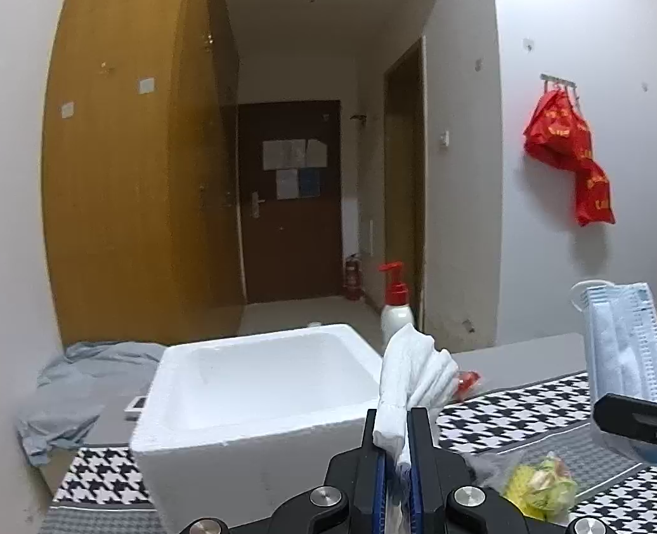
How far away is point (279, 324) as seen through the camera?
10.931ft

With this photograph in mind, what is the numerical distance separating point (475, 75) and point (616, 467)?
66.43 inches

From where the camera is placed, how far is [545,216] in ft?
4.785

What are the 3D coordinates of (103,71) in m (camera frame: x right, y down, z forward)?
(-0.927, -0.799, 1.234)

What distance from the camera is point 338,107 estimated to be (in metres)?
3.849

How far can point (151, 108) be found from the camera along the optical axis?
129.6 cm

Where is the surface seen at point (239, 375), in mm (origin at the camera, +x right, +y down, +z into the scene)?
(-86, 98, 350)

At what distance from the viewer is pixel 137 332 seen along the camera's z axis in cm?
142.8

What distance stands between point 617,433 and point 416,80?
2.616 m

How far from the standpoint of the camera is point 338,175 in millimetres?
3976

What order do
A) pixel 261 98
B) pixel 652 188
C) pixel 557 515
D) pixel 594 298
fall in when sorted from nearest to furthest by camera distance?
pixel 594 298 → pixel 557 515 → pixel 652 188 → pixel 261 98

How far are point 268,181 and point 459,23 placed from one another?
2609 mm

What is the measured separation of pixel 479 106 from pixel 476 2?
0.552 meters

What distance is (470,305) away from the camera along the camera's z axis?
5.718ft

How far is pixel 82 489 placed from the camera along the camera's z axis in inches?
13.61

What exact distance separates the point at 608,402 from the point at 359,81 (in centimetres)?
408.2

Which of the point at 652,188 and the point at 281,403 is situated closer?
the point at 281,403

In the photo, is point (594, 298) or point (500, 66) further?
point (500, 66)

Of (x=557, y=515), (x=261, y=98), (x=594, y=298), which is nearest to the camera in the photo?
(x=594, y=298)

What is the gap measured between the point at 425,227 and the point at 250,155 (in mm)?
2265

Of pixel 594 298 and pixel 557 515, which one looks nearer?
pixel 594 298

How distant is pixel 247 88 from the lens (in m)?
3.707

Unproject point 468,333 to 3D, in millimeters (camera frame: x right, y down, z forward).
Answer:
(674, 318, 1784)
